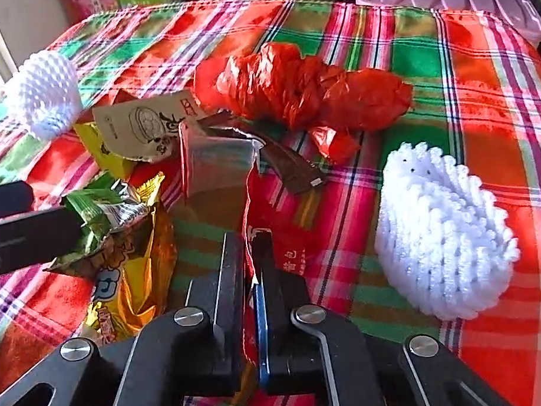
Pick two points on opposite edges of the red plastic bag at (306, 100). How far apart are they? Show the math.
Real size ~ 12.8 cm
Edge pixels: (196, 69), (390, 124)
Apparent size = sqrt((390 - 196)**2 + (124 - 69)**2) = 202 px
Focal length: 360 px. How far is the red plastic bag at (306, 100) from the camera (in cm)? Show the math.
Distance = focal length * real size / apparent size = 360 * 12.8 / 202 = 22.8 cm
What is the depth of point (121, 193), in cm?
17.7
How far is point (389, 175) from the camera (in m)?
0.136
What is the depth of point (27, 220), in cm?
11.3
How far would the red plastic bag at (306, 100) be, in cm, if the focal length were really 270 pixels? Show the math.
Distance = focal length * real size / apparent size = 270 * 12.8 / 202 = 17.1 cm
